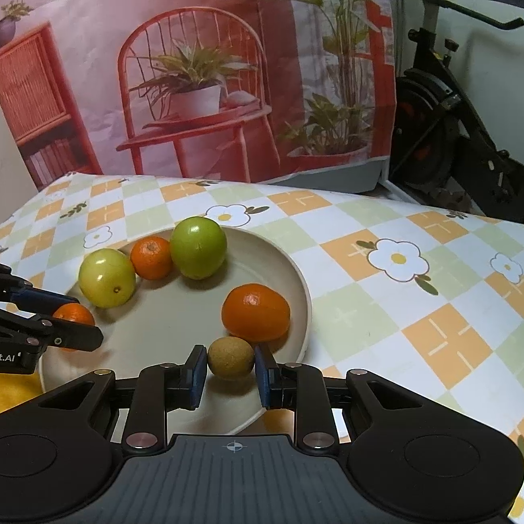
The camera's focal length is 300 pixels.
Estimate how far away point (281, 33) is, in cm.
63.3
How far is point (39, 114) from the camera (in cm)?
59.0
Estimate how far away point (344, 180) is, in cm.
103.9
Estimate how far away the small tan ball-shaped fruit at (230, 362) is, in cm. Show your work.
True size ≈ 2.1 cm
Endpoints: (230, 336), (230, 379)
Size in the image = 379 - 336 = 43 px
Distance = focal length · true size / size in the image = 300 · 2.1 / 43 = 14.7 cm
